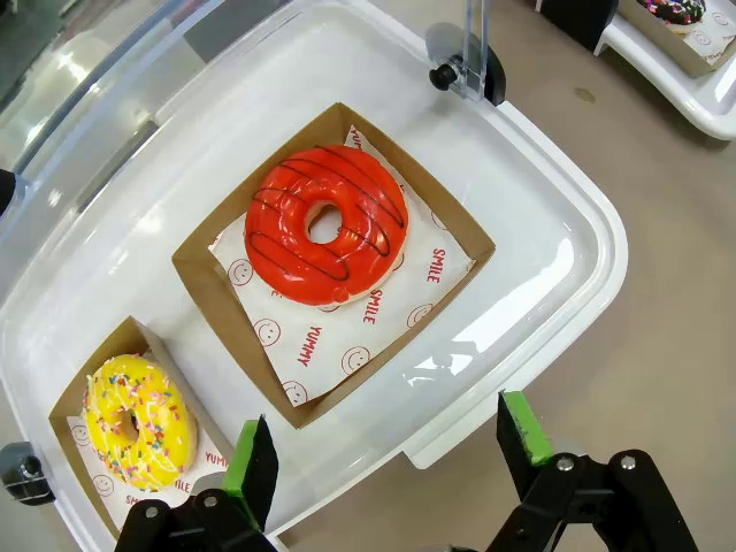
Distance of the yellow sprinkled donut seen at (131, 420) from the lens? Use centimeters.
I'd say 23.2 centimeters.
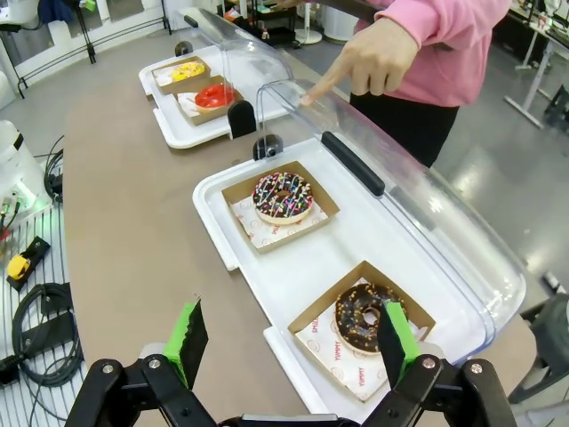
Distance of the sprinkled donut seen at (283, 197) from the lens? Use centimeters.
I'd say 48.6 centimeters.
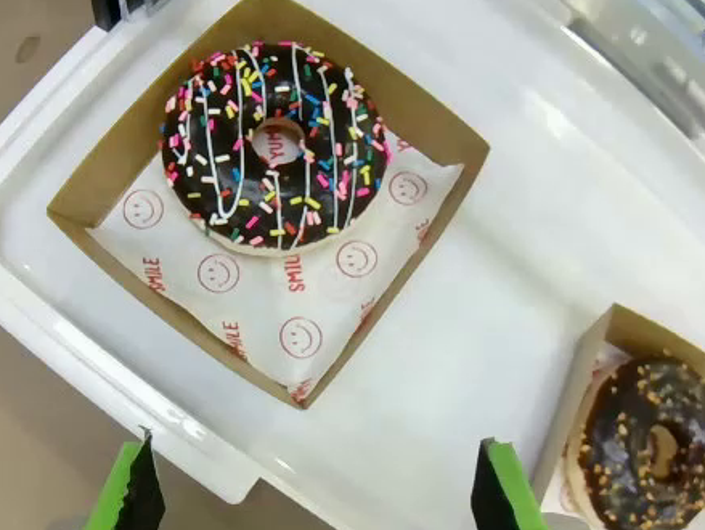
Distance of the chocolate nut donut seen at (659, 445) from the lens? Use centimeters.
I'd say 24.9 centimeters.
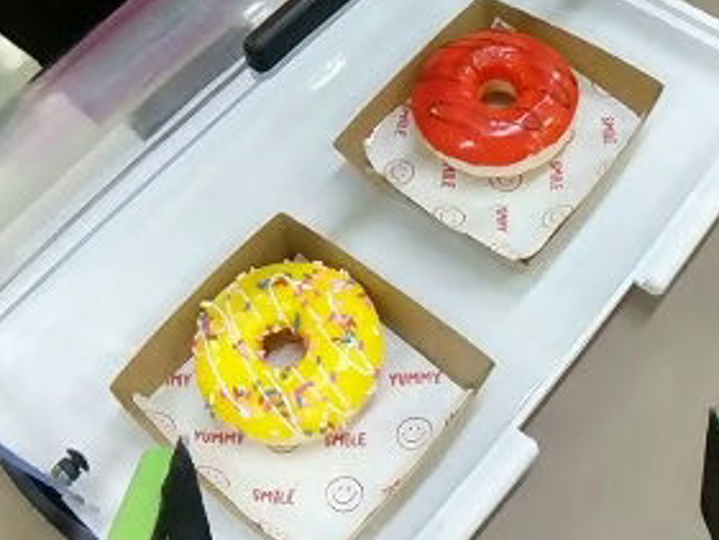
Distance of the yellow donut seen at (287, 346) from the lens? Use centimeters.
I'd say 45.5 centimeters.
